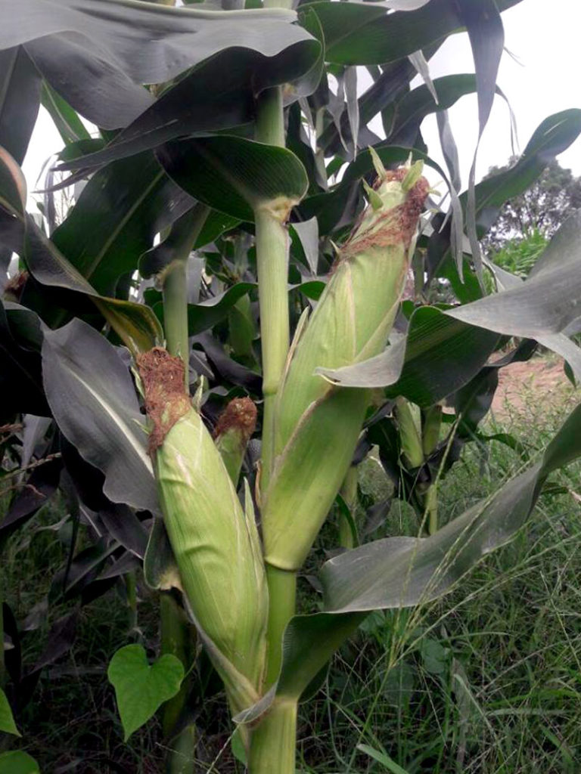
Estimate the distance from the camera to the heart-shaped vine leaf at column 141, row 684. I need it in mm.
roughly 724 mm
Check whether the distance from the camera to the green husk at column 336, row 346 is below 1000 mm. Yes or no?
yes
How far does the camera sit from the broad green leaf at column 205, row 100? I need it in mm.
roughly 700 mm
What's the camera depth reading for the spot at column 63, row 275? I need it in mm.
roughly 747 mm
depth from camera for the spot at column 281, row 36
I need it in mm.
roughly 631 mm
